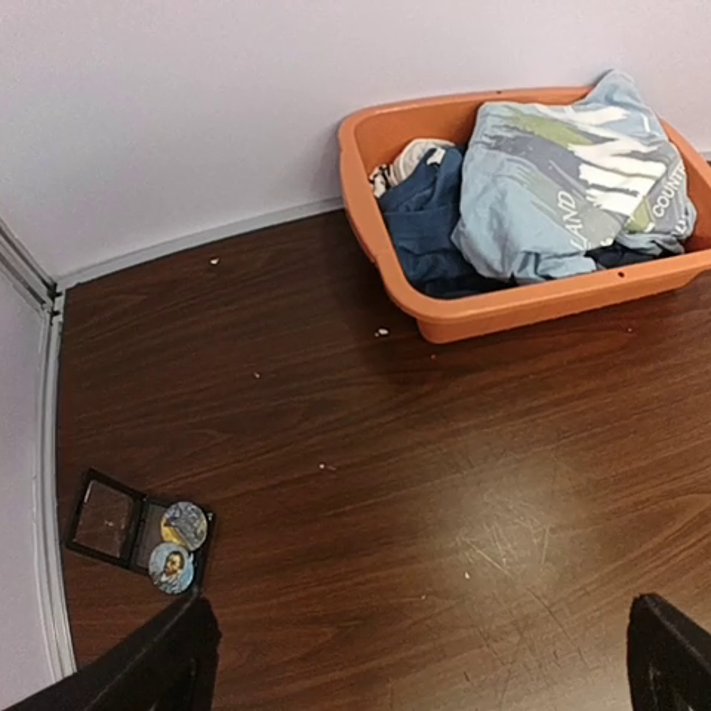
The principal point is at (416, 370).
What are the components, in cm, of the vector that starts at the fingertips and ends at the clothing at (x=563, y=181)? Use camera axes x forward, y left, z up.
(31.5, -12.9, 22.1)
